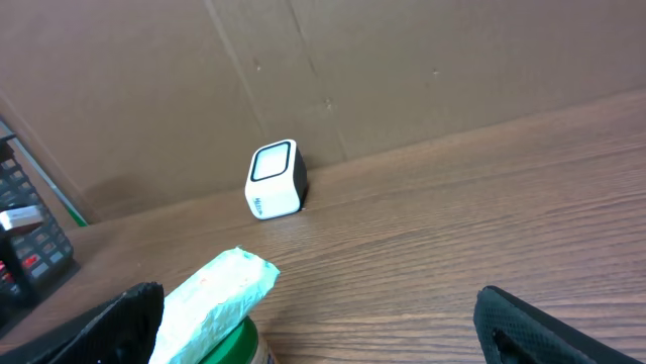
farther object (the packet at pixel (217,299) | the white scanner at pixel (274,178)): The white scanner.
the white scanner at pixel (274,178) breadth: 4.3 inches.
